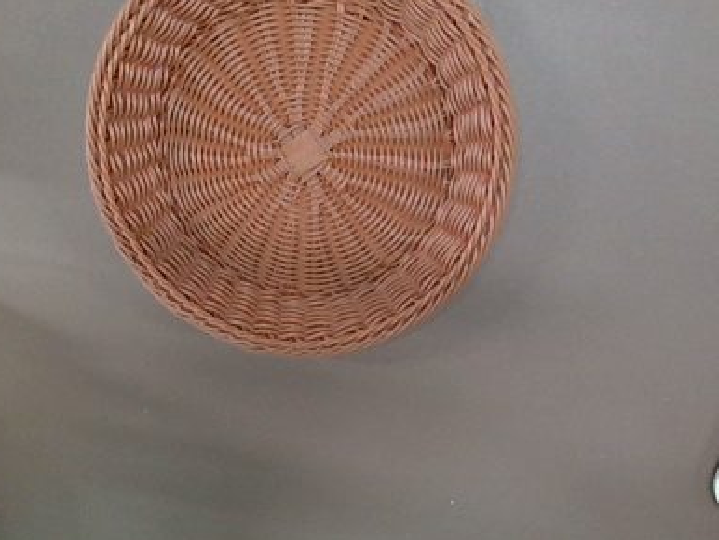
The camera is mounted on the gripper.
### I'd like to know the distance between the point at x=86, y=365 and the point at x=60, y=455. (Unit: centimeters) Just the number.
9.1

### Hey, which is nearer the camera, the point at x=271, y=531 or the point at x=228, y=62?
point at x=228, y=62

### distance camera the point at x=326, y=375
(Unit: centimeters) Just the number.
59.4

